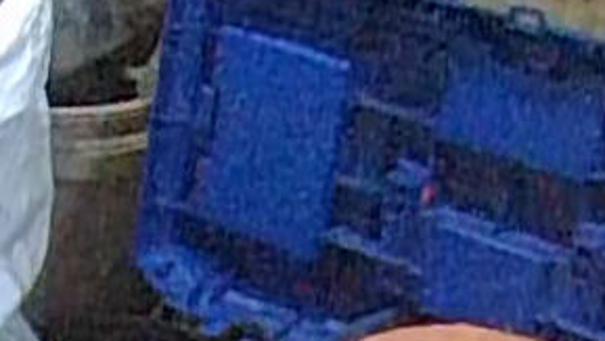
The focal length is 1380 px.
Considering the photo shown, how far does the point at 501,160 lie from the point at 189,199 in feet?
0.714

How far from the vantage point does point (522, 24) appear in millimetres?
797

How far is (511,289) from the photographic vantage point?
860mm

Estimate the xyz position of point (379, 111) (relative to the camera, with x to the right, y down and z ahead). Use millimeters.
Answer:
(47, -36, 856)

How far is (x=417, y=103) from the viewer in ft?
2.773

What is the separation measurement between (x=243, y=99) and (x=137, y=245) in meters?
0.136

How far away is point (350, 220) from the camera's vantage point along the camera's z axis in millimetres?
887

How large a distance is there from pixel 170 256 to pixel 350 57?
19.0 centimetres

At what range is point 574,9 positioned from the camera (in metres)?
0.833

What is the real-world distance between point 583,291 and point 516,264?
0.140ft

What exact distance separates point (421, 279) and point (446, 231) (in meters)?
0.042

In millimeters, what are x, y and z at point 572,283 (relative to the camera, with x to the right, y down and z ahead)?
(161, 68, 844)

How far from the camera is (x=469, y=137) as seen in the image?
2.754ft

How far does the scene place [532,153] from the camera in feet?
2.699

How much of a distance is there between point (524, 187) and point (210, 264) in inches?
8.67

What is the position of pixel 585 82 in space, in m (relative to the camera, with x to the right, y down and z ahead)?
(0.159, -0.050, 0.799)

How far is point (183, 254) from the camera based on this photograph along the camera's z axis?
0.931m

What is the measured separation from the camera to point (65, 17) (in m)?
0.961
